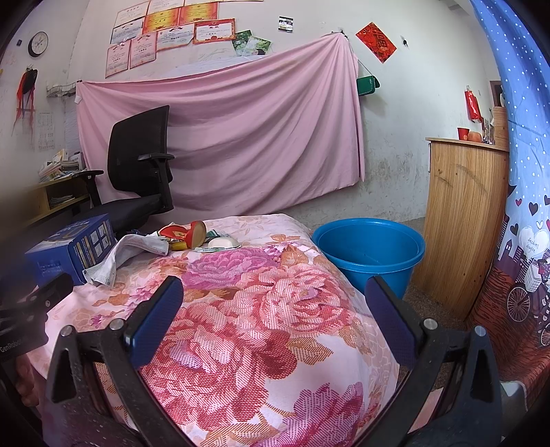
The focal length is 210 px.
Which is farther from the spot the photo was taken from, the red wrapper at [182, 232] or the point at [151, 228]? The point at [151, 228]
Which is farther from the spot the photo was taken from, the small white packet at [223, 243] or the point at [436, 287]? The point at [436, 287]
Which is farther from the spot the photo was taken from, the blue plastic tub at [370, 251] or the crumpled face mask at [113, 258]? The blue plastic tub
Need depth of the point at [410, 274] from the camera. 34.9 cm
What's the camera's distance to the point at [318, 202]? 138.9 cm
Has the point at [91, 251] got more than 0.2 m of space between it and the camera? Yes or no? Yes
